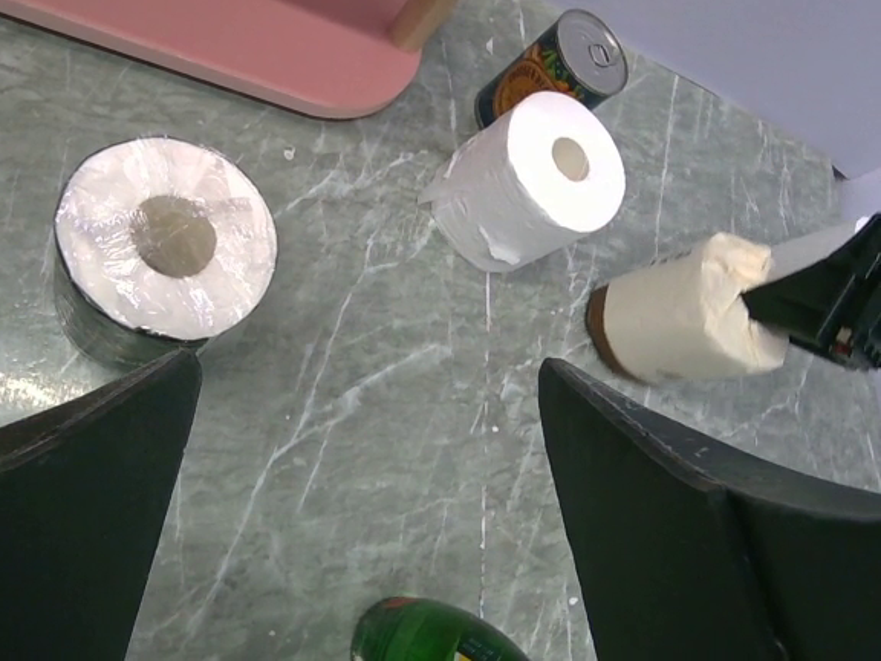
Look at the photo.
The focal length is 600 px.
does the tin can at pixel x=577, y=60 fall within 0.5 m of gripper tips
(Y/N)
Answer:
Y
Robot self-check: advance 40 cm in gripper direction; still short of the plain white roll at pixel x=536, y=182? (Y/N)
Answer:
N
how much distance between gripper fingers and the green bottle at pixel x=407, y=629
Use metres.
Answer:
0.243 m
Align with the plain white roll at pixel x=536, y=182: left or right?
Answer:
right
